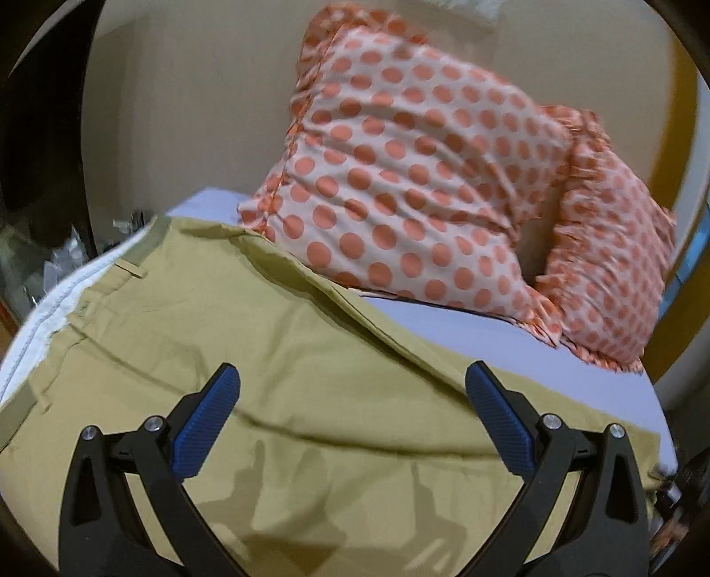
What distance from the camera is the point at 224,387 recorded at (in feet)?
0.31

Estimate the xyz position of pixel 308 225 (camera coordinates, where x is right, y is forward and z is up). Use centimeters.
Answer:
(-5.2, 29.8, 7.3)

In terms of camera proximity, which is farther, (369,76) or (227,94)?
(227,94)

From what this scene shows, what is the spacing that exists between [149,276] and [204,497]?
0.733 ft

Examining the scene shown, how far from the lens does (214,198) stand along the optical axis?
40.8cm

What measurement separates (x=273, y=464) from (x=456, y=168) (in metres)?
0.38

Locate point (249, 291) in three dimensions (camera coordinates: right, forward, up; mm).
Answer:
(-103, 255, -1)

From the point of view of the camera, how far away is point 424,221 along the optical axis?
31.3 centimetres

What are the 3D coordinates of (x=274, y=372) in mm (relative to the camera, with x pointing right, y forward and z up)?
(-59, 187, -60)

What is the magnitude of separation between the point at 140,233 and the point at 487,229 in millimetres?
486

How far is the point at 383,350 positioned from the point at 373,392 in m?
0.05

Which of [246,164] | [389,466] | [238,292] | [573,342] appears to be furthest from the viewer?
[246,164]

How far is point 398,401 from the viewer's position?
0.656 ft

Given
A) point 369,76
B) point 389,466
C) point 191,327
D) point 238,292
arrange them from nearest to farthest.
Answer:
point 389,466 < point 191,327 < point 238,292 < point 369,76

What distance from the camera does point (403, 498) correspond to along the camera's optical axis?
0.15 m

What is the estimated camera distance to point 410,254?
12.10 inches

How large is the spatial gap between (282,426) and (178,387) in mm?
80

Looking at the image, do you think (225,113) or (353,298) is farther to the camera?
(225,113)

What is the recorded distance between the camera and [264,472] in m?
0.14

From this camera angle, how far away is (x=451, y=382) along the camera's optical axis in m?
0.22

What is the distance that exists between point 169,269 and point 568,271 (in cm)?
58.6

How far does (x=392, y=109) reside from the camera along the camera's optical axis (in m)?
0.29

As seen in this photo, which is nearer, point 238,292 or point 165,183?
point 238,292
